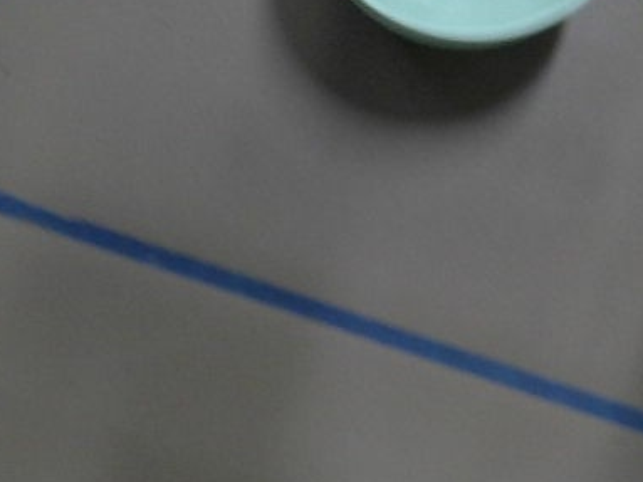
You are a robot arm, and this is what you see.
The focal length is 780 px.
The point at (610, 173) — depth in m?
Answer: 0.349
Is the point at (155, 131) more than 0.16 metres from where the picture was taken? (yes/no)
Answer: yes
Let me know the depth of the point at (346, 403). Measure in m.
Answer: 0.346
